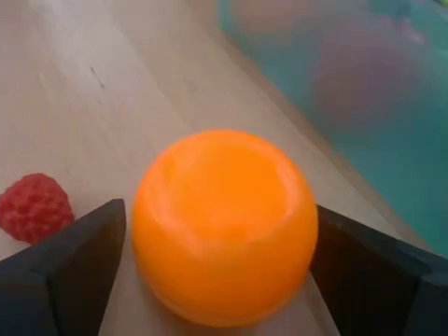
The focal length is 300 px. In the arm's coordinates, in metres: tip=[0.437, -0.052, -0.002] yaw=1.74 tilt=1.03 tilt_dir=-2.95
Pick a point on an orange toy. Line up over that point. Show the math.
Orange toy: at (225, 214)
Going straight down, the gripper lands at: (214, 217)
Error right in the picture ≈ 0.000 m
Error up in the picture ≈ -0.015 m
Picture right, in the arm's axes = (cos(yaw), sin(yaw)) = (cos(1.74), sin(1.74)) = (-0.168, 0.986)
Picture up, in the arm's axes = (-sin(yaw), cos(yaw)) = (-0.986, -0.168)
Move = error right × picture right + error up × picture up = 0.000 × (-0.168, 0.986) + (-0.015) × (-0.986, -0.168) = (0.015, 0.003) m
Goal = tip + move = (0.437, -0.052) + (0.015, 0.003) = (0.452, -0.049) m
Distance to move = √(0.015² + 0.003²) = 0.015 m
Already lined up (within 0.02 m)? 0.015 < 0.02, so yes
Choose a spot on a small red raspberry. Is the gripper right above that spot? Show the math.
Small red raspberry: at (32, 208)
Going straight down, the gripper lands at: (214, 217)
Error right in the picture ≈ -0.061 m
Error up in the picture ≈ -0.003 m
Picture right, in the arm's axes = (cos(yaw), sin(yaw)) = (cos(1.74), sin(1.74)) = (-0.168, 0.986)
Picture up, in the arm's axes = (-sin(yaw), cos(yaw)) = (-0.986, -0.168)
Move = error right × picture right + error up × picture up = -0.061 × (-0.168, 0.986) + (-0.003) × (-0.986, -0.168) = (0.013, -0.060) m
Goal = tip + move = (0.437, -0.052) + (0.013, -0.060) = (0.450, -0.112) m
Distance to move = √(0.013² + (-0.060)²) = 0.061 m
Lined up (within 0.02 m)? 0.061 ≥ 0.02, so no
